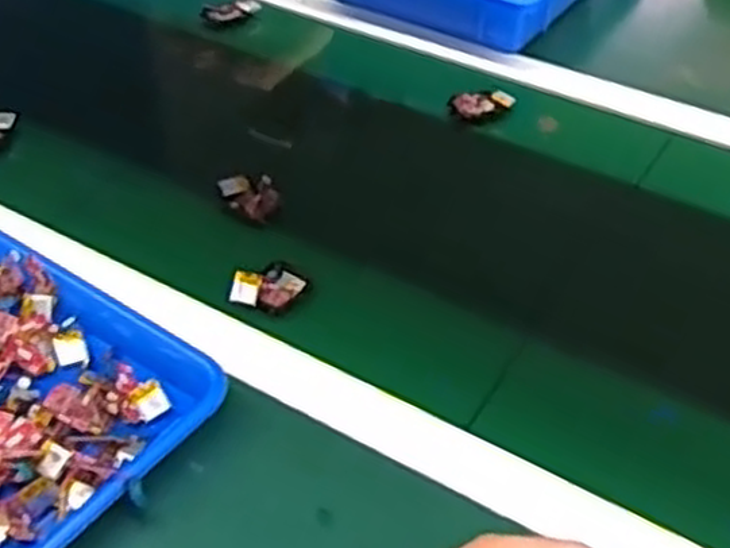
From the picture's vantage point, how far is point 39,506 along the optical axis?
0.547m

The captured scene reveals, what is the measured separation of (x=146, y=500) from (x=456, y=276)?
840 mm

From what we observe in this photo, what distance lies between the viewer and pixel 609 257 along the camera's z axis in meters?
1.338

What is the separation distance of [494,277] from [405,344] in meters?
0.717

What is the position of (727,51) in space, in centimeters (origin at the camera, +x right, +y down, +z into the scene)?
(36.6, -22.5, 97.8)

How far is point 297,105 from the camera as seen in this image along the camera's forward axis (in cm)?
147.3

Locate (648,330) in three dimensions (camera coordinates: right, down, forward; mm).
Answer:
(389, 76, 1344)

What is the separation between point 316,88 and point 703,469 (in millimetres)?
1001

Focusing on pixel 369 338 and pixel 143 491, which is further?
pixel 369 338

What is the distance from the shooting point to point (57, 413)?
0.584m

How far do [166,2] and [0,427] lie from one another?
615 mm

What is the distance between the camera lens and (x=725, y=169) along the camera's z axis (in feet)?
2.658

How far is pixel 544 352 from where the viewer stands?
2.053ft

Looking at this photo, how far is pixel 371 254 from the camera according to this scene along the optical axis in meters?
1.307

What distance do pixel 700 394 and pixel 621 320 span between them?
0.143 metres

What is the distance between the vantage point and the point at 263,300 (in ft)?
2.198

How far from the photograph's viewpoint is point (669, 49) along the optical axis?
1.000 m

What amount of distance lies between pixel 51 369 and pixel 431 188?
0.754 m

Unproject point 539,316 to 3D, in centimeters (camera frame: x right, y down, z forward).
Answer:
(24.1, 5.8, 135.6)
